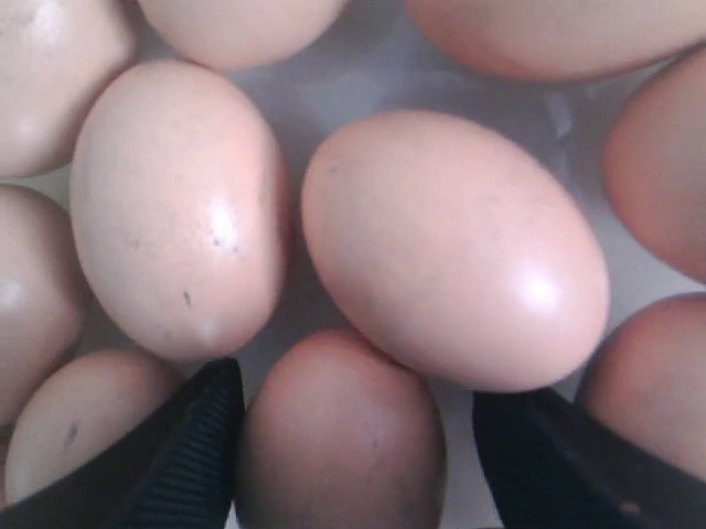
Input: Check whether the larger-looking egg near column 452, row 248 lies right of the TCP. Answer yes or no.
Output: yes
